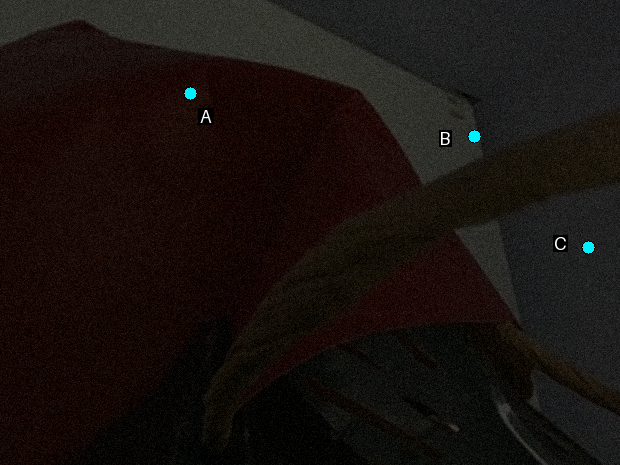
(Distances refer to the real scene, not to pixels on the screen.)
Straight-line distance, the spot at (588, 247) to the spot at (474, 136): 7 inches.
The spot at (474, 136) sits 35 inches from the camera.
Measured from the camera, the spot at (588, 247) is 34 inches away.
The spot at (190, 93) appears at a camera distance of 7 inches.
